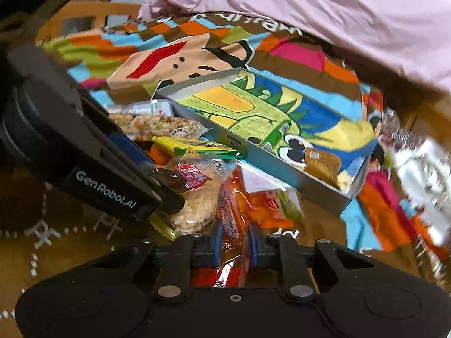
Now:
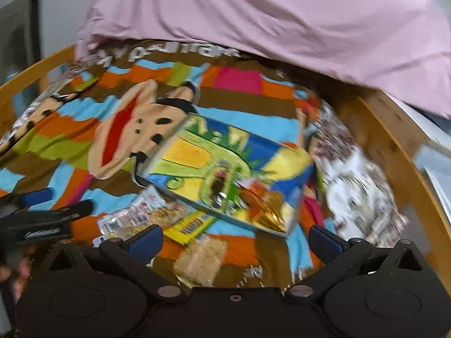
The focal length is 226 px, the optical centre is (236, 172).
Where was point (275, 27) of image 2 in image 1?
[341, 13]
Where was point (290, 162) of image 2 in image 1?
[350, 135]
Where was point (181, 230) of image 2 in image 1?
[182, 141]
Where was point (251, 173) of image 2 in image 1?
[300, 133]
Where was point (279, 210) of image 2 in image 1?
[335, 169]
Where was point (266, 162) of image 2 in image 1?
[321, 130]
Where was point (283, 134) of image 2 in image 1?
[343, 111]
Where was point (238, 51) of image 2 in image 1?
[301, 31]
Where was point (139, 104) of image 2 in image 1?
[185, 47]
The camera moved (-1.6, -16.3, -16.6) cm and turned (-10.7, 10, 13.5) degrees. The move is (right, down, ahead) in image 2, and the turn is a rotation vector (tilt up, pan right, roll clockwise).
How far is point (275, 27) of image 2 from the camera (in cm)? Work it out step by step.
In image 1: (341, 13)
Lens distortion: too large to triangulate
Estimated depth ≈ 60.5 cm
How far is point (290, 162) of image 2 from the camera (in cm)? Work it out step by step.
In image 1: (350, 135)
Lens distortion: too large to triangulate
Estimated depth ≈ 57.2 cm
